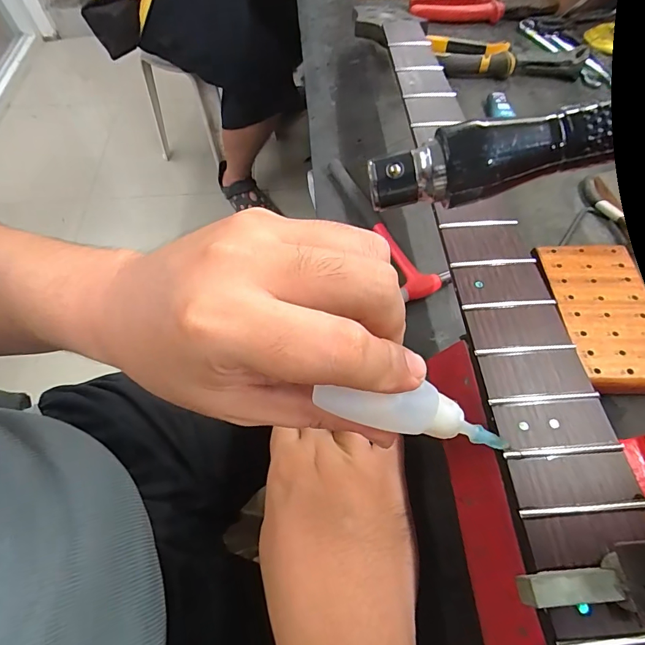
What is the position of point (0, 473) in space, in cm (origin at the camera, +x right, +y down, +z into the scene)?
(-21.9, 10.2, 27.2)

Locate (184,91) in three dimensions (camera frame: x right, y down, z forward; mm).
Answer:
(-471, -789, 1366)

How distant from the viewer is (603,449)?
18.5cm

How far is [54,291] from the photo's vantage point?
0.207 meters

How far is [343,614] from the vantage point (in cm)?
19.2

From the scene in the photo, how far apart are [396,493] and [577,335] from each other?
6.92 inches

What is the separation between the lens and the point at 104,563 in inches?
11.38

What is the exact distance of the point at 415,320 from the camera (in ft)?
1.079

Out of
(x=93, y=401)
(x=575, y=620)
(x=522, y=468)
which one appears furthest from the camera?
(x=93, y=401)

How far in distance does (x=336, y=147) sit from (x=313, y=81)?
0.131m

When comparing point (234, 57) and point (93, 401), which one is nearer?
point (93, 401)

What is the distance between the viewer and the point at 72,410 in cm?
42.0

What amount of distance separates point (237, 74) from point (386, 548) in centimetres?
123.8

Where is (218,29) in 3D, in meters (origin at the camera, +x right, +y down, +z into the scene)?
(-0.276, -0.778, 1.064)

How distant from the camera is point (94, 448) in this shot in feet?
1.240

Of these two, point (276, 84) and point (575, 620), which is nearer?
point (575, 620)

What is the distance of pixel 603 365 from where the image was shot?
0.902ft

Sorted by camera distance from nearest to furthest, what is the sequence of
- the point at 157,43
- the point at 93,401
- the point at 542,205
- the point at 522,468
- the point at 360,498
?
1. the point at 522,468
2. the point at 360,498
3. the point at 542,205
4. the point at 93,401
5. the point at 157,43

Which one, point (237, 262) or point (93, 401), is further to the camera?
point (93, 401)

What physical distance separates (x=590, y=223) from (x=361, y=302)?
0.347m

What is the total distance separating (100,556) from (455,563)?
0.809 ft

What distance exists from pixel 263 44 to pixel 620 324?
1.169 metres

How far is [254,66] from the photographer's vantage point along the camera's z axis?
1107 mm
